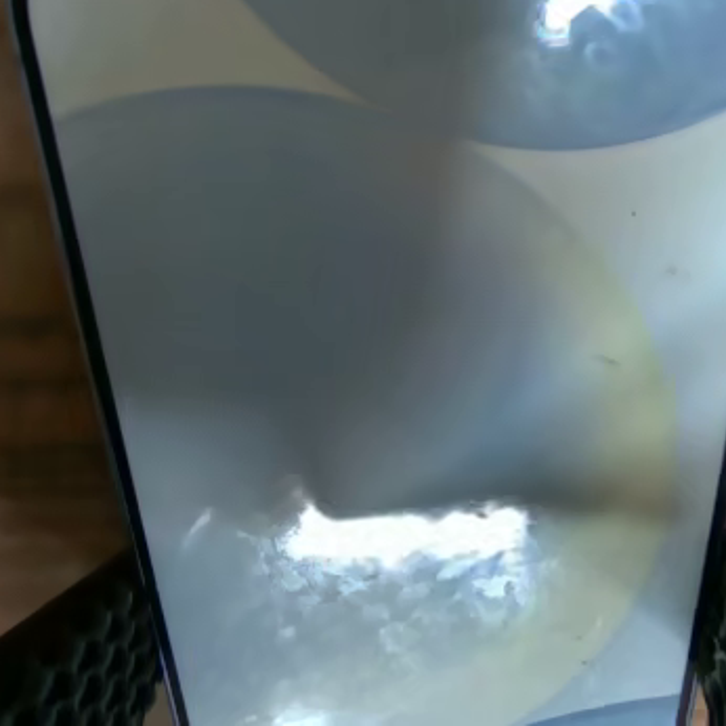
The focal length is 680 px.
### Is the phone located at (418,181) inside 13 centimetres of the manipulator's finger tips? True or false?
true

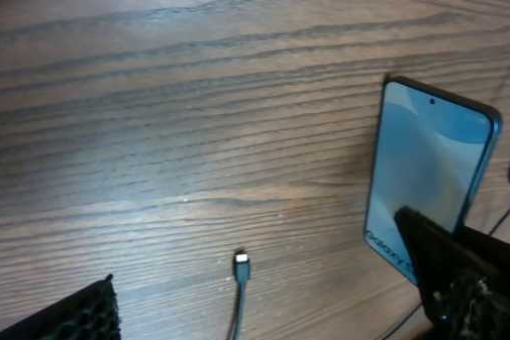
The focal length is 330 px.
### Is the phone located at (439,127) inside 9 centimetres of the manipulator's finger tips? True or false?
false

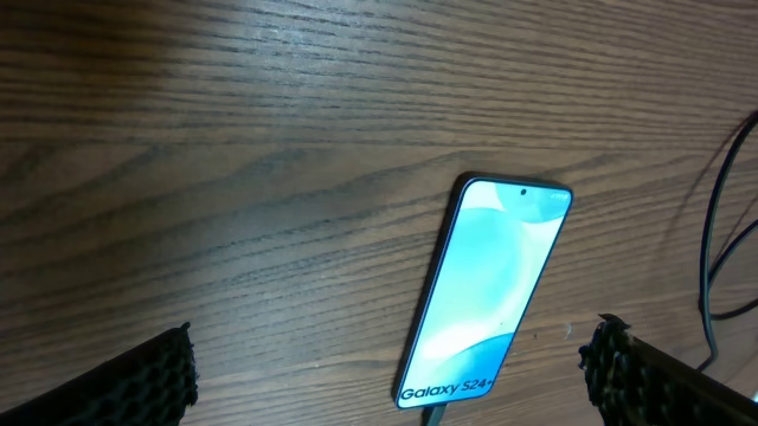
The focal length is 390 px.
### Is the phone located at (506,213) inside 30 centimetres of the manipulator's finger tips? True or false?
true

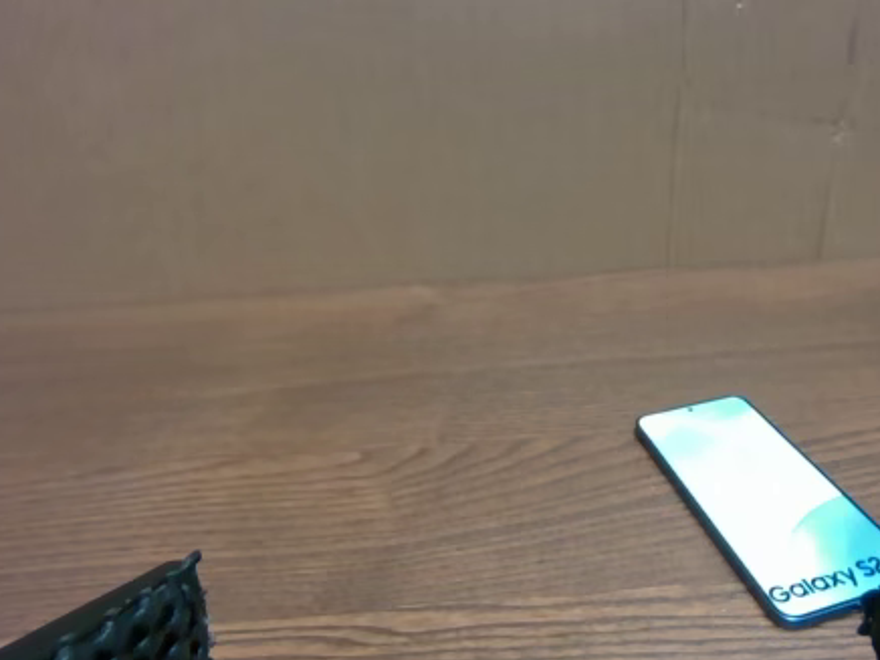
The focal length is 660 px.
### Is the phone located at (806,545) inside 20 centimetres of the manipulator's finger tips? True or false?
false

